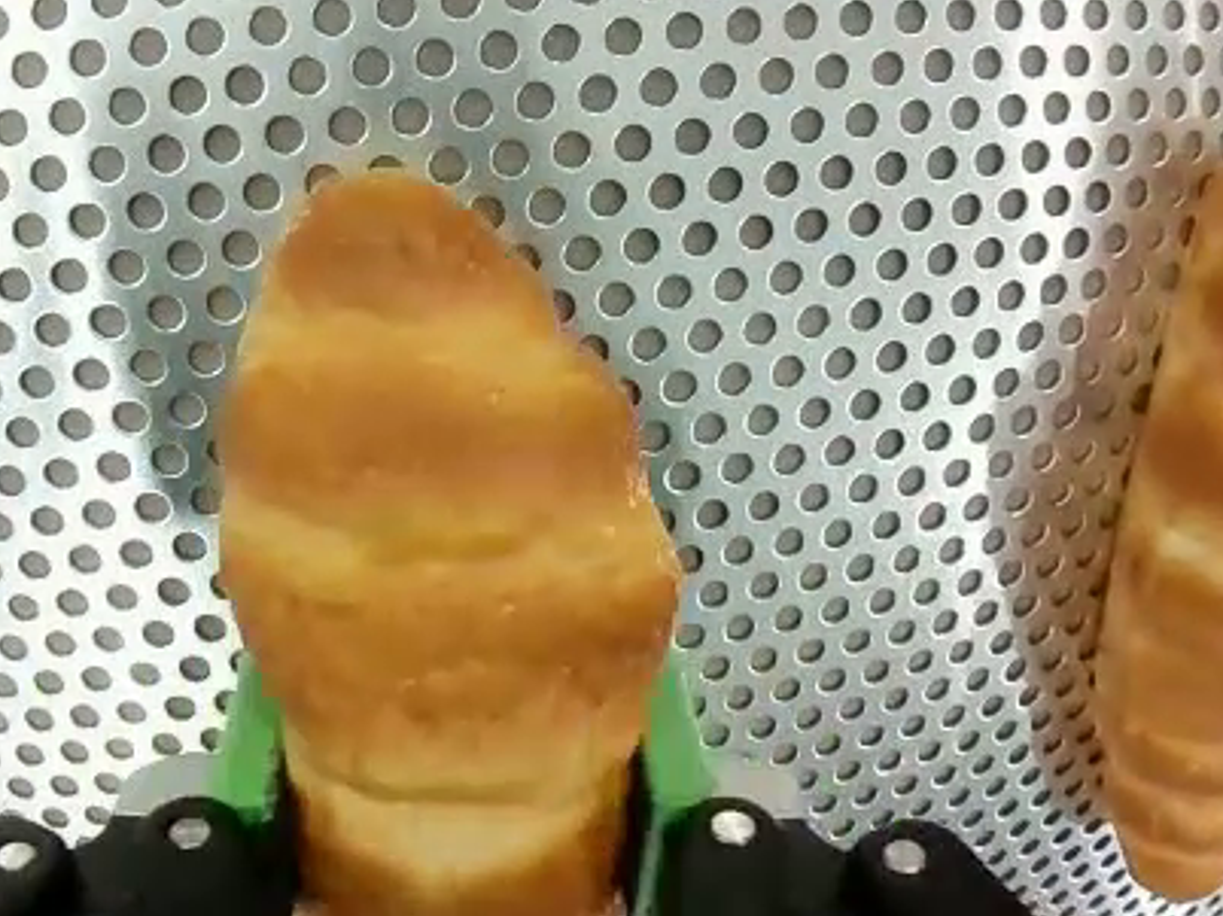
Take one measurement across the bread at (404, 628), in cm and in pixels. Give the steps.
Actual span ≈ 4.4 cm
Opposite edges: (254, 658), (675, 576)
Apparent span = √((675 - 254)² + (658 - 576)²) = 429 px
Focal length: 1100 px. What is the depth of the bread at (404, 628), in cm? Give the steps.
Distance from the camera = focal length · actual span / apparent span = 1100 · 4.4 / 429 = 11.3 cm
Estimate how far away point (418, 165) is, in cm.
13.9
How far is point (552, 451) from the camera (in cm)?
10.8
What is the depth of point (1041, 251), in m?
0.150
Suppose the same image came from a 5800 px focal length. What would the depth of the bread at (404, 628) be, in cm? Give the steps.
Distance from the camera = focal length · actual span / apparent span = 5800 · 4.4 / 429 = 59.5 cm
